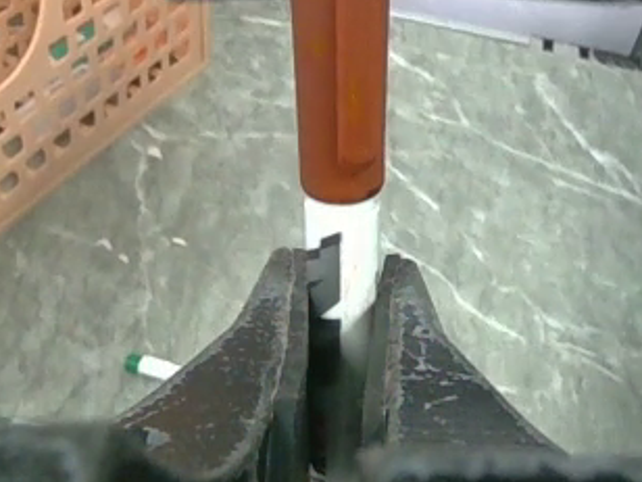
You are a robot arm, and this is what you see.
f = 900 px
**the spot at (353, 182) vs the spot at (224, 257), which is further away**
Looks like the spot at (224, 257).

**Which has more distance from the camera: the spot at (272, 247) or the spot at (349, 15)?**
I'd go with the spot at (272, 247).

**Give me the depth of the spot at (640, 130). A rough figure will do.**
About 62 centimeters.

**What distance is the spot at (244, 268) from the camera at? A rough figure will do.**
Roughly 51 centimeters from the viewpoint.

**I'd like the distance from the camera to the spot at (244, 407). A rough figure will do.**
The depth is 9 centimeters.

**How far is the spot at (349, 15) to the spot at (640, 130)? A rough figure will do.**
The distance is about 57 centimeters.

